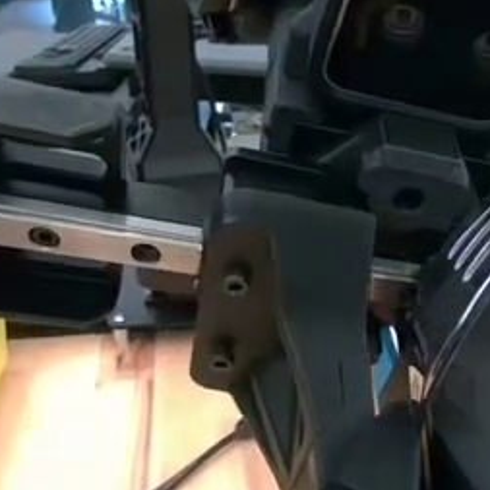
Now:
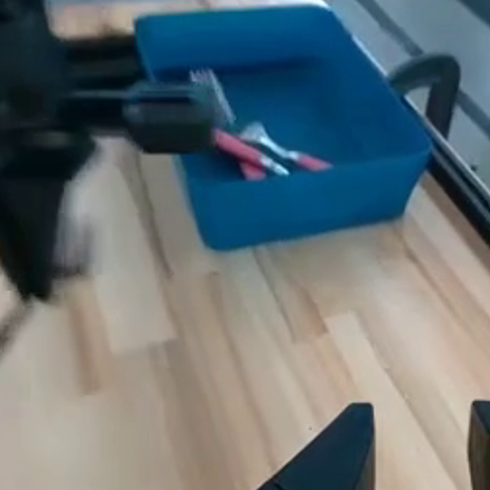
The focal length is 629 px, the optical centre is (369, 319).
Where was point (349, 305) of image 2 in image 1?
out of view
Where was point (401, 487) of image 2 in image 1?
out of view
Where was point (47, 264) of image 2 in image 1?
out of view
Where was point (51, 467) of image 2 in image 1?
out of view
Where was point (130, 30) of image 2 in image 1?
hidden
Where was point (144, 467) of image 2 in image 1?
out of view
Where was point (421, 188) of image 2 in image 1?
out of view
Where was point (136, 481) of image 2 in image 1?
out of view
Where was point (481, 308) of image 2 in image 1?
out of view
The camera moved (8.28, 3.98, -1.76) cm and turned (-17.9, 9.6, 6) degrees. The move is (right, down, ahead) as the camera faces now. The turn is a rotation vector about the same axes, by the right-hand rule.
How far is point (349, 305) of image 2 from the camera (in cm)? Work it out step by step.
Match in image 1: out of view, so can't triangulate
Depth by eye ≈ 44.9 cm
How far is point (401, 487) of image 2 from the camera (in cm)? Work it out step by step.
Match in image 1: out of view, so can't triangulate
Depth by eye ≈ 36.2 cm
